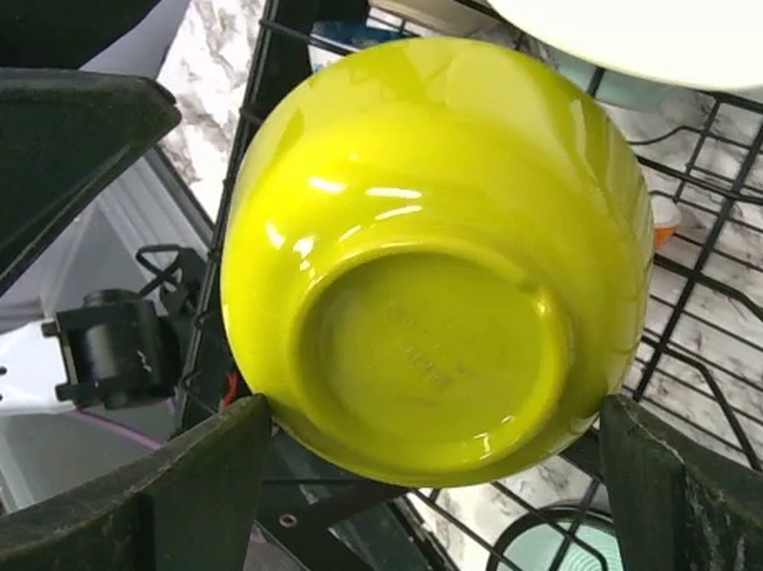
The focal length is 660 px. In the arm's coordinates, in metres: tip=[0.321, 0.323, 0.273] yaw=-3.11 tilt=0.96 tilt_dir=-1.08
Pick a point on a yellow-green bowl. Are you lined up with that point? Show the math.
Yellow-green bowl: at (438, 248)
Going straight down, the gripper lands at: (439, 406)
Gap right in the picture ≈ 0.020 m
Gap up in the picture ≈ 0.033 m
Picture right, in the arm's axes = (cos(yaw), sin(yaw)) = (cos(-3.11), sin(-3.11)) = (-1.000, -0.032)
Picture up, in the arm's axes = (-sin(yaw), cos(yaw)) = (0.032, -1.000)
Move = gap right × picture right + gap up × picture up = 0.020 × (-1.000, -0.032) + 0.033 × (0.032, -1.000) = (-0.019, -0.034) m
Target = tip + move = (0.321, 0.323) + (-0.019, -0.034) = (0.302, 0.289) m
Distance to move = √((-0.019)² + (-0.034)²) = 0.039 m
Lined up (within 0.02 m)? 0.039 ≥ 0.02, so no
